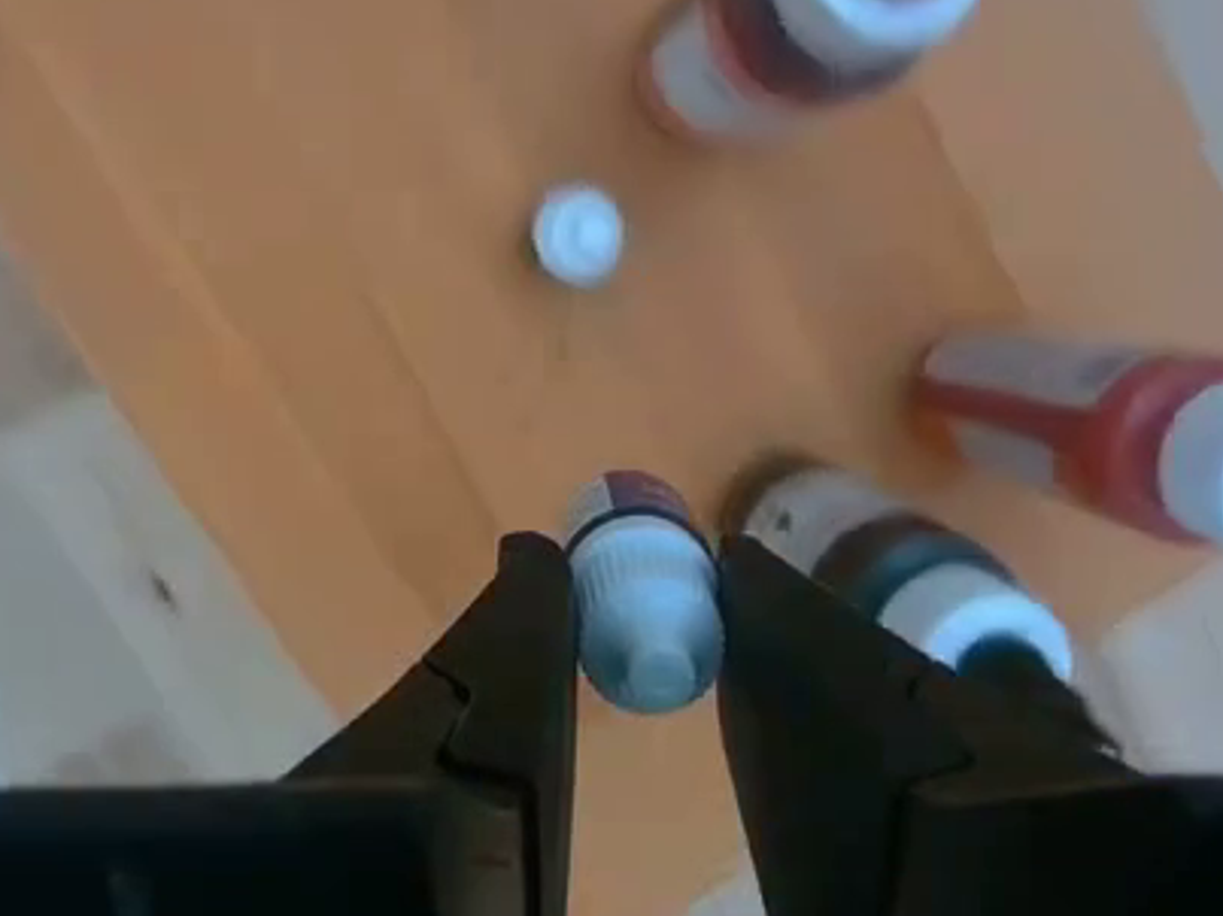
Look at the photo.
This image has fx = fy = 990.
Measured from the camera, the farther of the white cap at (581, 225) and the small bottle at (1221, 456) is the white cap.
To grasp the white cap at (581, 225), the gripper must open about 1.8 cm.
